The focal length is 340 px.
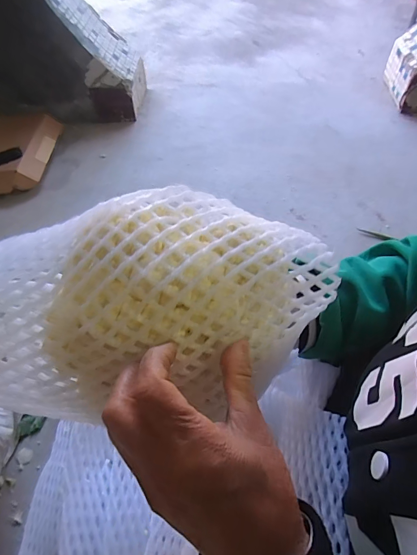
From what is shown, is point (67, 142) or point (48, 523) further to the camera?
point (67, 142)

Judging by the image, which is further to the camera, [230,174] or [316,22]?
[316,22]

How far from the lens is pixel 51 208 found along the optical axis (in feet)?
4.110

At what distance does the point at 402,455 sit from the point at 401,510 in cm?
2.8

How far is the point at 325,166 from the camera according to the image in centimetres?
131.8

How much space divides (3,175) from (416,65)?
161.7 centimetres

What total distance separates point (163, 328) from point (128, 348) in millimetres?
26

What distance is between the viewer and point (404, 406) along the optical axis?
24.0cm

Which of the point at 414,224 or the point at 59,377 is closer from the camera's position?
the point at 59,377

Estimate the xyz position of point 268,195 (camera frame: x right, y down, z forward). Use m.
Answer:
(0.202, -0.285, 1.146)

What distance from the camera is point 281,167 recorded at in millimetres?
1289

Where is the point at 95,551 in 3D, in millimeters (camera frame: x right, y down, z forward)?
(-108, 254, 356)

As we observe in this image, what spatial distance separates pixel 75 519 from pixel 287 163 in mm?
1250

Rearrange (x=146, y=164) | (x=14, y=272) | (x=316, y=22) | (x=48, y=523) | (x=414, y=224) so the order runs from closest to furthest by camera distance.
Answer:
(x=14, y=272) → (x=48, y=523) → (x=414, y=224) → (x=146, y=164) → (x=316, y=22)

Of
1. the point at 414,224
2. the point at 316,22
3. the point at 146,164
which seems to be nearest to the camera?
the point at 414,224

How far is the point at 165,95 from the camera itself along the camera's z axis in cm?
160.4

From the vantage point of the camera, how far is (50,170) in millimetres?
1274

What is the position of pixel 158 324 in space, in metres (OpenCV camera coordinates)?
(-0.031, 0.028, 0.219)

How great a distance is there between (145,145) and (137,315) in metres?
1.334

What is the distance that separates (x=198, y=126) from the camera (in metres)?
1.446

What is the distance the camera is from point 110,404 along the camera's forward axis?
18.9cm

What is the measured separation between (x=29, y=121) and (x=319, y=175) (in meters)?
1.213

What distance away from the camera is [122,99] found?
1380 mm
